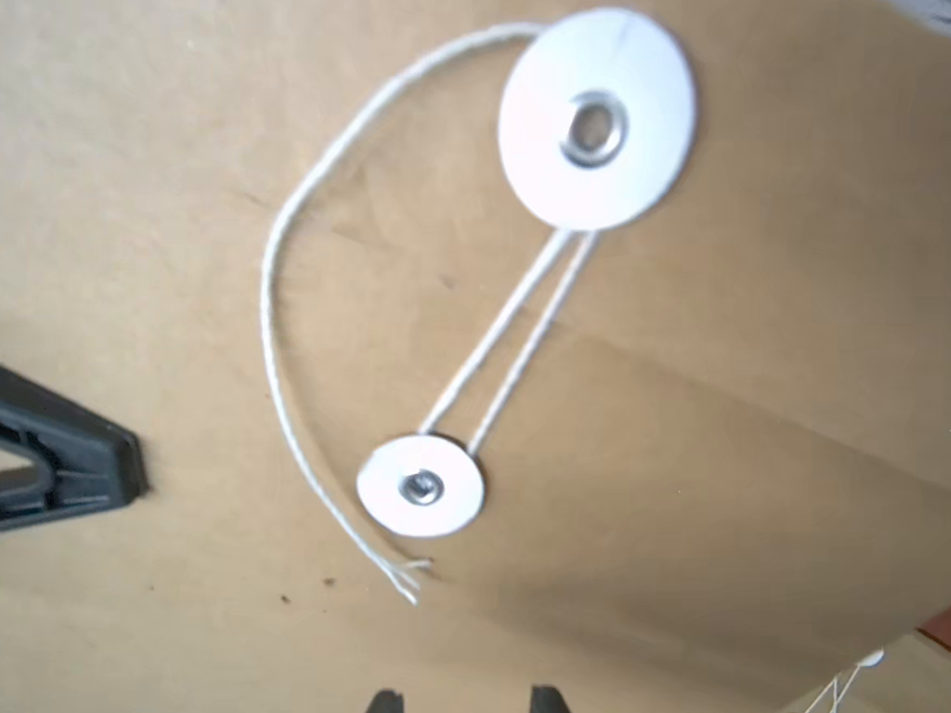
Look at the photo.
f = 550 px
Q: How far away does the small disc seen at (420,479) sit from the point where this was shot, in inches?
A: 4.0 in
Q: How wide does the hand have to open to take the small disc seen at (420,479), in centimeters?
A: 2.3 cm
